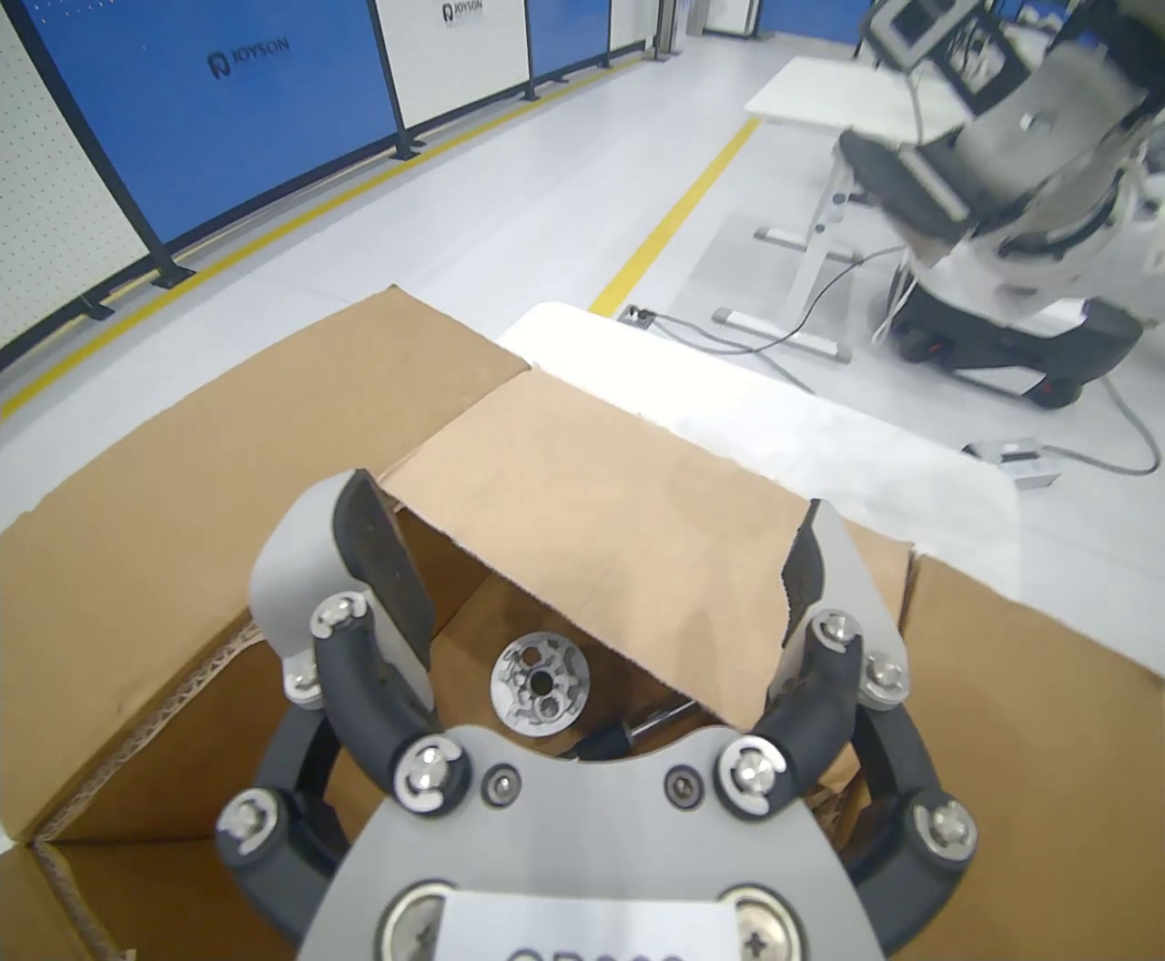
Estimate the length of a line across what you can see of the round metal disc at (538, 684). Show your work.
Actual size ≈ 6.8 cm
Edge pixels: (491, 684), (589, 684)
Size in pixels = 589 - 491 = 98 px
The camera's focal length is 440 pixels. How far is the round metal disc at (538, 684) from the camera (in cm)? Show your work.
Depth = focal length * actual size / size in pixels = 440 * 6.8 / 98 = 30.5 cm
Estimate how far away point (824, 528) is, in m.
0.114
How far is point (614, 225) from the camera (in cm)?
205.9
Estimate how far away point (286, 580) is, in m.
0.080
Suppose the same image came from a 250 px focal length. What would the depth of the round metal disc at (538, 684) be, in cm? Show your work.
Depth = focal length * actual size / size in pixels = 250 * 6.8 / 98 = 17.3 cm
